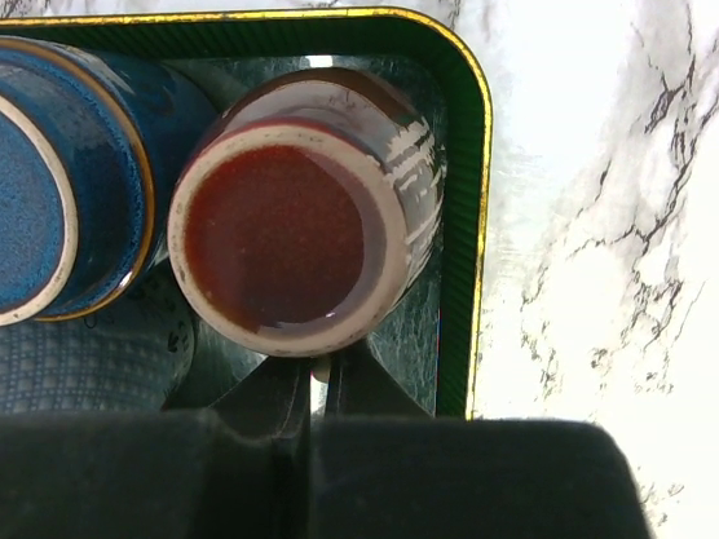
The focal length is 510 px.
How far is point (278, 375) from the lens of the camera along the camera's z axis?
0.097m

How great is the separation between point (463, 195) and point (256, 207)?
88mm

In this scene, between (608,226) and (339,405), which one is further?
(608,226)

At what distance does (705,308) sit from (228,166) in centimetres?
17.5

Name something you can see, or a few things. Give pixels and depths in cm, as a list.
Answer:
- dark blue mug (23, 194): 9.2 cm
- green gold-rimmed tray (457, 206): 16.3 cm

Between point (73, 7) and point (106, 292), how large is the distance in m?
0.106

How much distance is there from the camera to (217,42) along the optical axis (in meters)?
0.149

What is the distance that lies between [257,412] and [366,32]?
11.2 cm

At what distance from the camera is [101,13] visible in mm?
158

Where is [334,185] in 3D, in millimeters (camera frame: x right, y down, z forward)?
(-4, -14, 84)

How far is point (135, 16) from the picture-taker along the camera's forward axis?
136 millimetres

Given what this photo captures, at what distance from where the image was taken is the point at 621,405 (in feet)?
0.636

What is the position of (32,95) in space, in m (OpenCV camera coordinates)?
(-0.061, -0.033, 0.092)

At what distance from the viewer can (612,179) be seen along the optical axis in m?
0.167

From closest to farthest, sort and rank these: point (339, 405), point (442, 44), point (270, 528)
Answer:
point (270, 528)
point (339, 405)
point (442, 44)

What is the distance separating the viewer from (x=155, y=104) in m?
0.121

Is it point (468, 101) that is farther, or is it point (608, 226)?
point (608, 226)

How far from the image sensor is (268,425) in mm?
72
